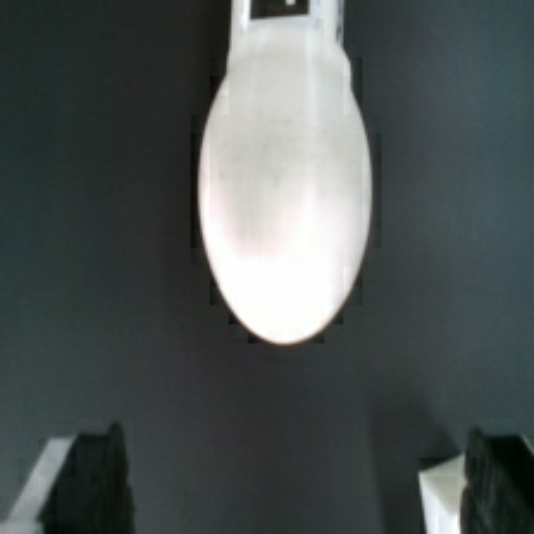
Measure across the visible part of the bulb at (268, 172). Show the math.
Real size ≈ 5.7 cm
Edge pixels: (199, 172), (370, 172)
Apparent size = 370 − 199 = 171 px
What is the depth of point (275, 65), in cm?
11.7
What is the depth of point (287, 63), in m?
0.116
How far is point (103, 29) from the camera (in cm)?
16.7
